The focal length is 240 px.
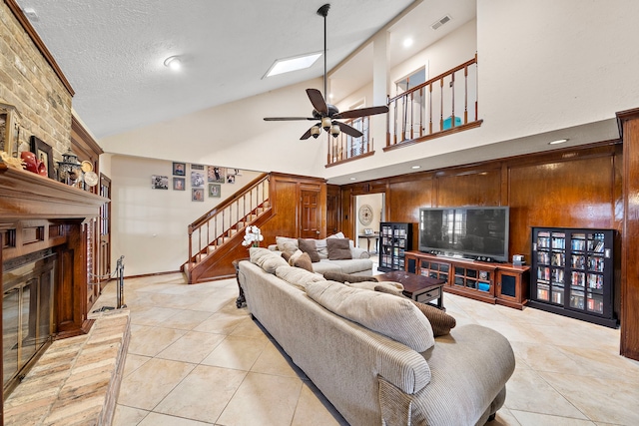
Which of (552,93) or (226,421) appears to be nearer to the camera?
(226,421)

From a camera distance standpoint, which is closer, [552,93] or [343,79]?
[552,93]

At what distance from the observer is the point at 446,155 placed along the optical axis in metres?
3.50

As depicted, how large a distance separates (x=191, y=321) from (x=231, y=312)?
18.5 inches

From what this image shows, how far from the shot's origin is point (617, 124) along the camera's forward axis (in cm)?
230

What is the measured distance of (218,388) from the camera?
1807 millimetres

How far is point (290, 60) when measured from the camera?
3.96m

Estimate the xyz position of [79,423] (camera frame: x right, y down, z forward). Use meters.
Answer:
(-1.25, 1.10, 1.27)

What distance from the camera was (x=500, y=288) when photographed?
359 cm

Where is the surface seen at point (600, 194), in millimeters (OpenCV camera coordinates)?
(3583, -242, 3096)

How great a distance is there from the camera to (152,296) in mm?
3787

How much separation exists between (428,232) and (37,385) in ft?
16.7

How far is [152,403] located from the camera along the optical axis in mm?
1660

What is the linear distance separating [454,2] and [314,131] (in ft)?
10.9

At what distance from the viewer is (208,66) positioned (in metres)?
2.74

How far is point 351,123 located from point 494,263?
3.91 metres

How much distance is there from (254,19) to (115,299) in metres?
4.22

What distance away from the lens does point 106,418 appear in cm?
141

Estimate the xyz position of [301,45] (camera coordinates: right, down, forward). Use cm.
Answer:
(-26, -238, 345)

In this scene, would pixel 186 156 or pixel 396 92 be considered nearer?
pixel 186 156

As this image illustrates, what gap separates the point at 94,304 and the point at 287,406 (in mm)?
3455

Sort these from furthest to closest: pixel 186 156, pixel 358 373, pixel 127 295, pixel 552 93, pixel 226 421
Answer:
pixel 186 156
pixel 127 295
pixel 552 93
pixel 226 421
pixel 358 373

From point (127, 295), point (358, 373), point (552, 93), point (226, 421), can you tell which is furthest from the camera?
point (127, 295)
